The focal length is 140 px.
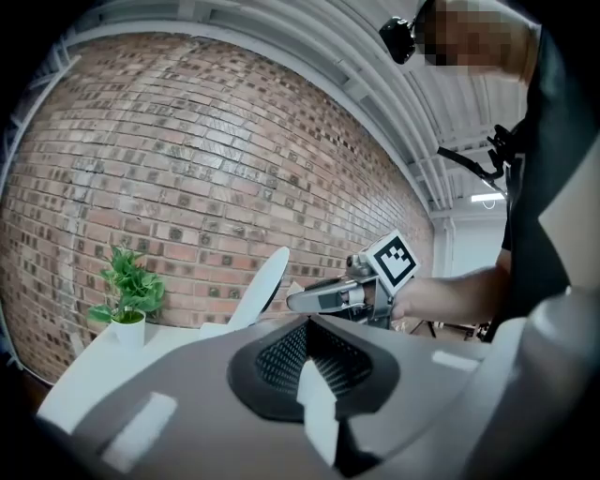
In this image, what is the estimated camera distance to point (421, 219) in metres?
1.886

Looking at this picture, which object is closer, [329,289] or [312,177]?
[329,289]

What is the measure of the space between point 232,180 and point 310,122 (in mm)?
616

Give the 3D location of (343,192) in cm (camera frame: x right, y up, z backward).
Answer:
(25.8, 30.6, -84.2)

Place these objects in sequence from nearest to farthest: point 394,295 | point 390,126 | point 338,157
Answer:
point 394,295 → point 338,157 → point 390,126

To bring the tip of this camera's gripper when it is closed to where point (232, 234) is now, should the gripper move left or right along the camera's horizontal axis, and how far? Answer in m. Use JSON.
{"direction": "left", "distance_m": 0.275}

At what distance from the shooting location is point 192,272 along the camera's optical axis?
0.430 metres

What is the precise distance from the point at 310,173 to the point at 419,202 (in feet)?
7.184

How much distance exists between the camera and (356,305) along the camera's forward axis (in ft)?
0.595

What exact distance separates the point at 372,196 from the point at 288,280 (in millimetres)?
914

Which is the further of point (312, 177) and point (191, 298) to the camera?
point (312, 177)

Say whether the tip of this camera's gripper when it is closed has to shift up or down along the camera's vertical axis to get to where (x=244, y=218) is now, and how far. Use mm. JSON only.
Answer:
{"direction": "up", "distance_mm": 142}

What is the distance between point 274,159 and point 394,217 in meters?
1.235

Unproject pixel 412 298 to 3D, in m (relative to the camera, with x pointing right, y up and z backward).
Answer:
(0.169, -0.088, -0.175)

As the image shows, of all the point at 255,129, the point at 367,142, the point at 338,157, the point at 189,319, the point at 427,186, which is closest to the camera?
the point at 189,319

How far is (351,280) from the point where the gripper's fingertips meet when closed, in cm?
9.9

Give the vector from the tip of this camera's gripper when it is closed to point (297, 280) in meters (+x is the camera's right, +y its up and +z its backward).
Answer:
(-0.031, -0.137, -0.554)

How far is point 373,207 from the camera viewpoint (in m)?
1.029

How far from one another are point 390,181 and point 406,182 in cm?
57.6

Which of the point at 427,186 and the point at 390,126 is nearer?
the point at 390,126

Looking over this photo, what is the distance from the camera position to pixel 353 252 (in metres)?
0.889

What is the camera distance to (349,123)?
0.911 m

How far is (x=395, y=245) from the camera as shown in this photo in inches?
6.77

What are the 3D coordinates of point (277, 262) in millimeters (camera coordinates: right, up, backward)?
(-30, -27, -170)

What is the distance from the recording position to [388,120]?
1221 millimetres

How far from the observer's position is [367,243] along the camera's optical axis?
979 mm

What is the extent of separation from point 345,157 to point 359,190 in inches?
10.06
